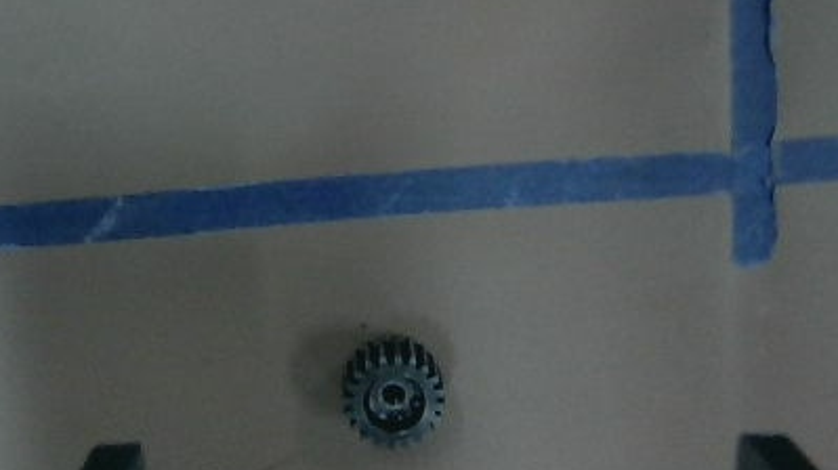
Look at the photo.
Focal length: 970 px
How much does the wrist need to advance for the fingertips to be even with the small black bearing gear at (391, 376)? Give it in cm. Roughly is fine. 3 cm
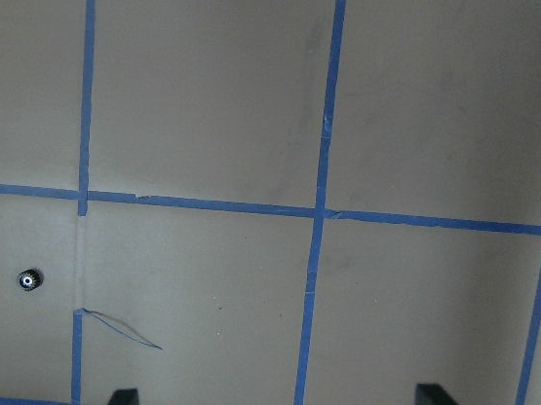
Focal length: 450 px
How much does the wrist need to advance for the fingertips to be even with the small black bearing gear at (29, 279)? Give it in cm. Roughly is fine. 32 cm
